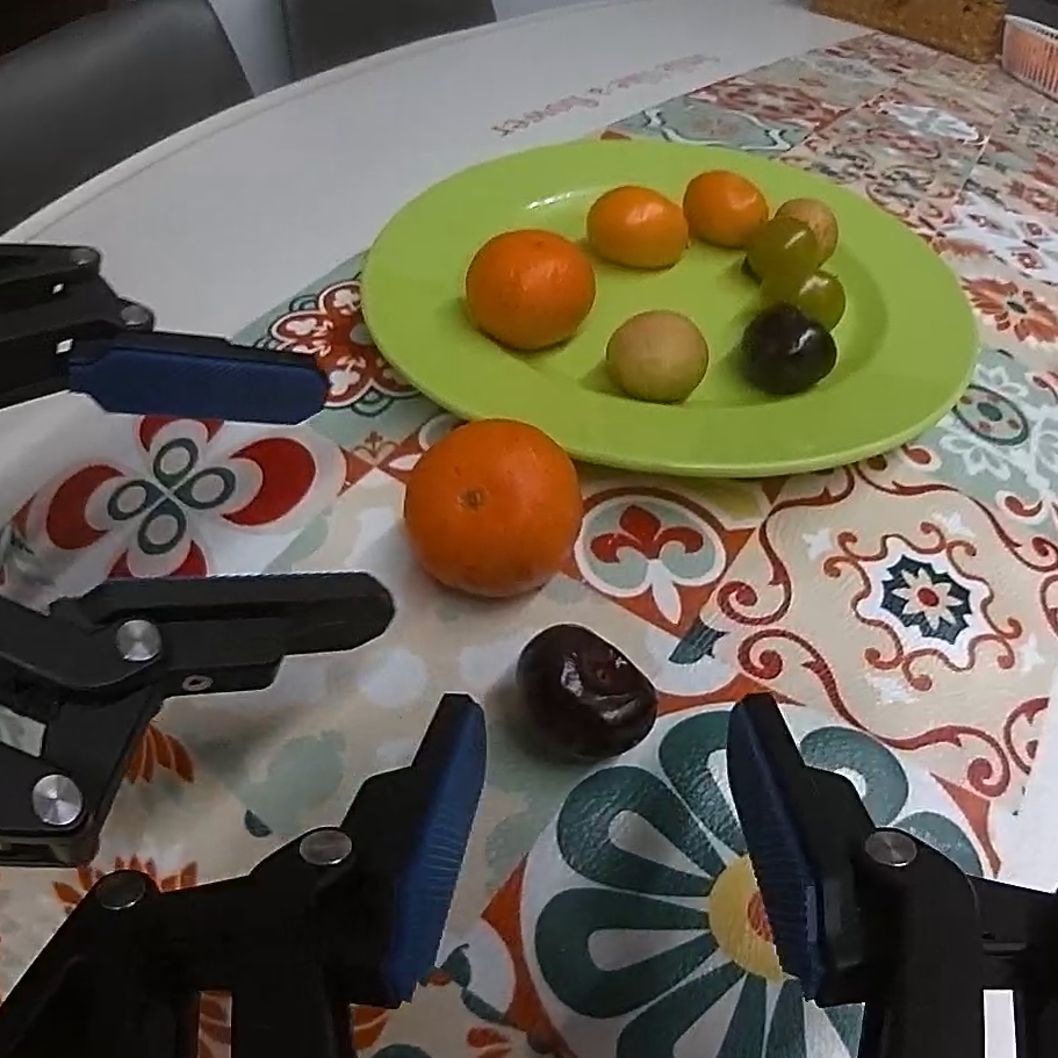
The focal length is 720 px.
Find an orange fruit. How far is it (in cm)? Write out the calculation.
Pixel: (489, 502)
Opposite edges: (406, 497), (581, 519)
Apparent size = sqrt((581 - 406)^2 + (519 - 497)^2) = 176 px
True size ≈ 3.9 cm
Depth = focal length * true size / apparent size = 720 * 3.9 / 176 = 16.0 cm
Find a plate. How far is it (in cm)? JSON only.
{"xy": [908, 329], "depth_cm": 22.5}
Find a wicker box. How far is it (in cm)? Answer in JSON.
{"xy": [959, 20], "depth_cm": 65.8}
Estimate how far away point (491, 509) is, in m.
0.148
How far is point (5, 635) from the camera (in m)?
0.072
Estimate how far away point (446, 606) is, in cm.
16.7
